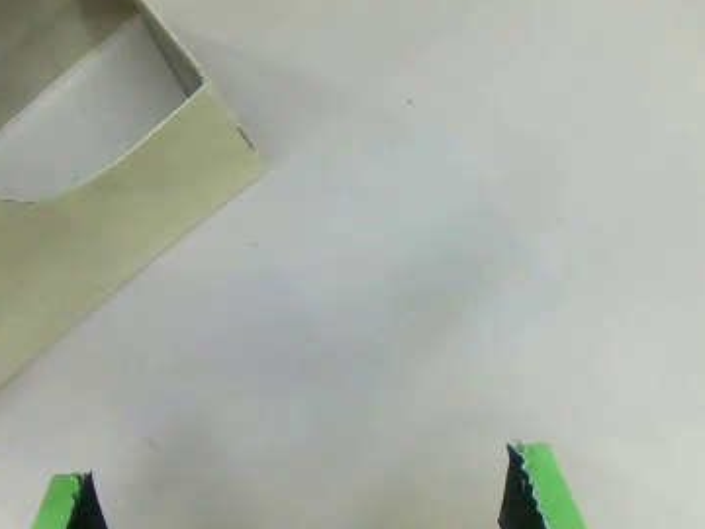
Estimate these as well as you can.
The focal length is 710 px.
Q1. Depth reading at the spot at pixel (525, 349)?
[A] 132 mm
[B] 240 mm
A1. [B] 240 mm

Q2. does the spot at pixel (660, 71) sit further than 400 mm away from the lens
[A] Yes
[B] No
A2. [B] No

Q3. quick q: the spot at pixel (465, 522) under 100 mm from the cam?
[A] Yes
[B] No
A3. [B] No

Q4. Distance, the spot at pixel (525, 349) to the spot at pixel (153, 433)?
[A] 135 mm
[B] 80 mm
A4. [A] 135 mm

Q5. What distance is the spot at pixel (212, 498) from the camera at?
[A] 115 mm
[B] 239 mm
A5. [B] 239 mm

Q6. Let me know the depth of the spot at pixel (153, 433).
[A] 243 mm
[B] 538 mm
[C] 163 mm
[D] 361 mm
A6. [A] 243 mm

Q7. What is the depth value of the spot at pixel (288, 347)?
[A] 244 mm
[B] 476 mm
A7. [A] 244 mm

